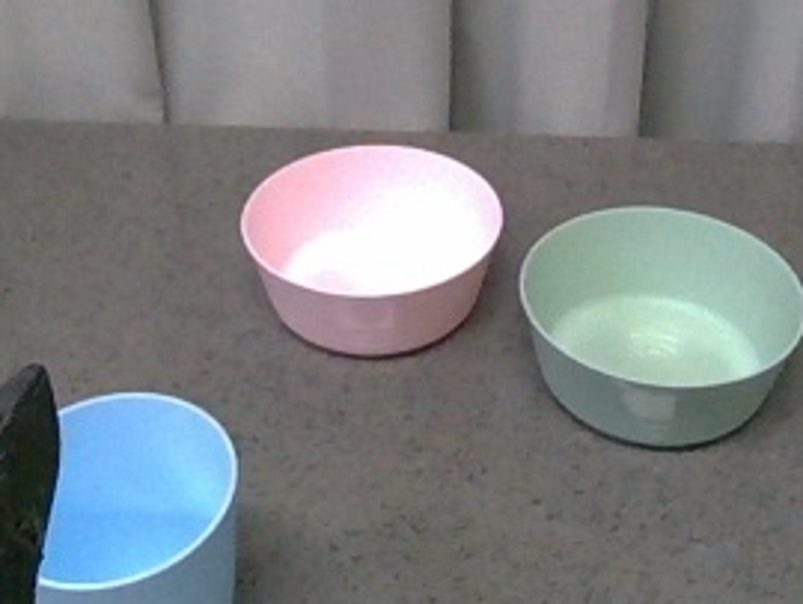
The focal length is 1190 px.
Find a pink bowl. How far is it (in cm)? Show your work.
Location: (373, 236)
Edge pixels: (248, 251), (492, 251)
Size in pixels = 492 - 248 = 244 px
Real size ~ 11.4 cm
Distance from the camera = focal length * real size / size in pixels = 1190 * 11.4 / 244 = 55.6 cm
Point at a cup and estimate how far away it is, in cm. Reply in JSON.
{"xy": [141, 534], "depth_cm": 41.6}
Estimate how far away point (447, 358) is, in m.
0.53
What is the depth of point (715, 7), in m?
0.70
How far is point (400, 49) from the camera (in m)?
0.68
